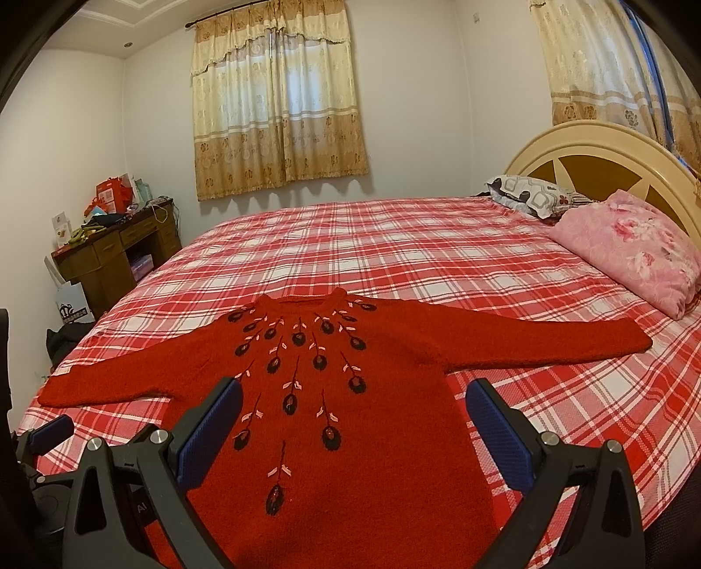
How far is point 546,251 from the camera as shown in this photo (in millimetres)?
609

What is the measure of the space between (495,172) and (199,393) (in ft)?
6.964

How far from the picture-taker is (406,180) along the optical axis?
202.7 cm

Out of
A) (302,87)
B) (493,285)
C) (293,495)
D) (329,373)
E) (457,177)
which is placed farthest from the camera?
(457,177)

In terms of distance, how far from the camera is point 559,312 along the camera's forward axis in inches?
14.94

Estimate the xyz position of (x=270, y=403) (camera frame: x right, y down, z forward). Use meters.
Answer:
(-0.094, 0.117, 0.285)

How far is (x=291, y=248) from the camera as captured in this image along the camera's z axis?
2.514ft

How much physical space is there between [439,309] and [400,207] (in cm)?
85.0

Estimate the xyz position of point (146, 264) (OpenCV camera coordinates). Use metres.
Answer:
(-1.621, -0.289, 1.666)

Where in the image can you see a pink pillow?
[631,249]

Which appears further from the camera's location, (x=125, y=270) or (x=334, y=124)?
(x=334, y=124)

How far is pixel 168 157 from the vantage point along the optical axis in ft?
5.755

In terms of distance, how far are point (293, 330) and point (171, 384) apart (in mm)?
206

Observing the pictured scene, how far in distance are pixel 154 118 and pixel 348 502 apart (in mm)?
2925

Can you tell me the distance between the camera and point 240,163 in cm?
184.0

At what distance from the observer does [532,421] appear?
21.9cm

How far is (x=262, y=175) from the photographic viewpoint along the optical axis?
1.909 m

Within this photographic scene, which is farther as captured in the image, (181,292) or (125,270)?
(125,270)
